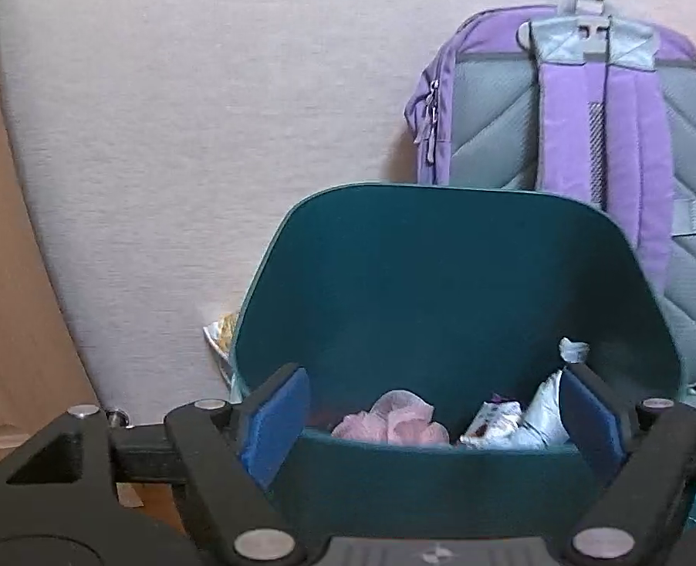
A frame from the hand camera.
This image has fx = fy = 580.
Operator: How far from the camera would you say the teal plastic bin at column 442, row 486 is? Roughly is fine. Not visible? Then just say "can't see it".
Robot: The teal plastic bin at column 442, row 486 sits about 23 centimeters away.
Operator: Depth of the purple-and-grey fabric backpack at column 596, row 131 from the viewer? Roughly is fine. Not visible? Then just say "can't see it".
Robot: It's 50 centimeters away.
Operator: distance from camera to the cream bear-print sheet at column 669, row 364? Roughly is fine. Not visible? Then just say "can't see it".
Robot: can't see it
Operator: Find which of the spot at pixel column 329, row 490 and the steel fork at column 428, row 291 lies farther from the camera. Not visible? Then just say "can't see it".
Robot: can't see it
